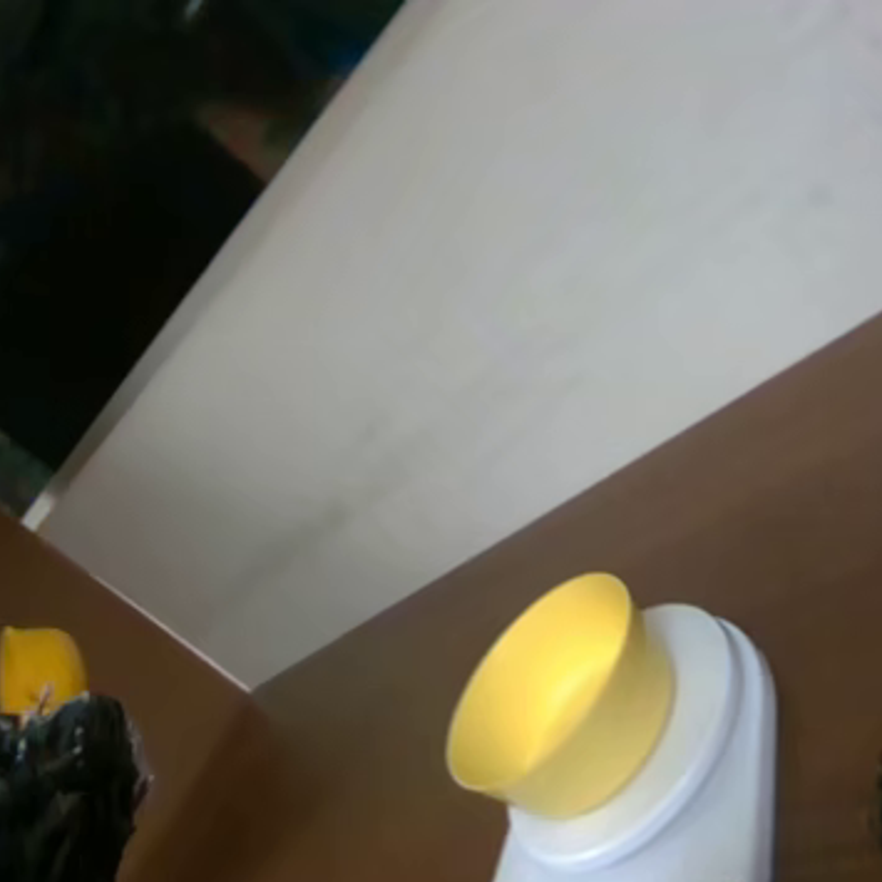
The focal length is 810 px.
<question>You're looking through the wrist camera. How would you move to aim straight at the scale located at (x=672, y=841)? Reply in plain English.</question>
<answer>To point right at the scale, I need to shift 6.1 cm right and 21.1 cm down.</answer>
<question>How far in front of the end effector tip, along its axis, is the scale? Reply in plain English.</question>
<answer>Ignoring sideways offset, the scale is ahead of the fingertips along the gripper's pointing direction by 16.0 cm.</answer>
